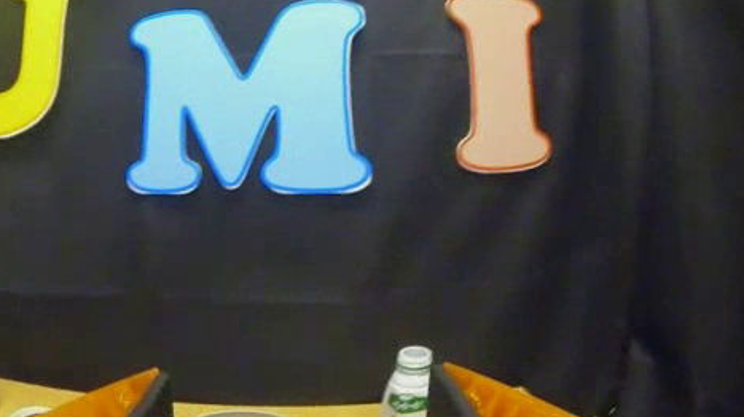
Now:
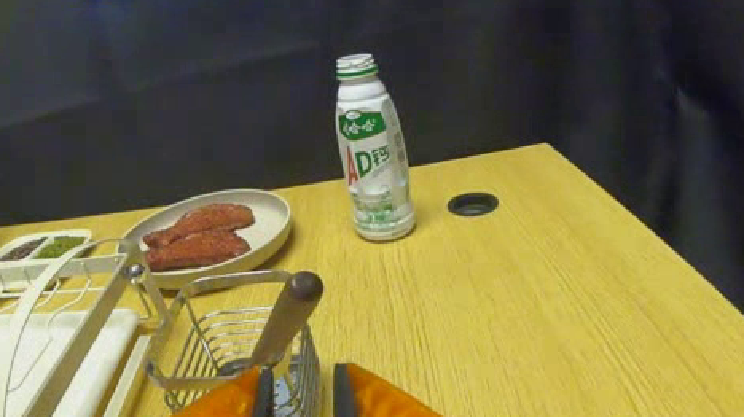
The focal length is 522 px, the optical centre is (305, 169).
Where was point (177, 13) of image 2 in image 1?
[223, 237]
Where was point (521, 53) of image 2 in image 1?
[518, 311]
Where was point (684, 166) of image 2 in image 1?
[624, 396]
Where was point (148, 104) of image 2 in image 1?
[175, 310]
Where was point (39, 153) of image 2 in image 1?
[44, 323]
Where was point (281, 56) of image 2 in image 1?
[318, 305]
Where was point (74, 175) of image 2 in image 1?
[78, 352]
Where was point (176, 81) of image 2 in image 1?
[207, 297]
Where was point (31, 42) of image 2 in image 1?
[61, 216]
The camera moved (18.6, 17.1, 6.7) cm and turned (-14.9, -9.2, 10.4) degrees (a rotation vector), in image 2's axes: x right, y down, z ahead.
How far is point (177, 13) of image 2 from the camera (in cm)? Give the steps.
Match in image 1: (223, 237)
Lens distortion: too large to triangulate
Depth by eye ≈ 67.8 cm
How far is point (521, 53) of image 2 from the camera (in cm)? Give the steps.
Match in image 1: (518, 311)
Lens distortion: too large to triangulate
Depth by eye ≈ 64.9 cm
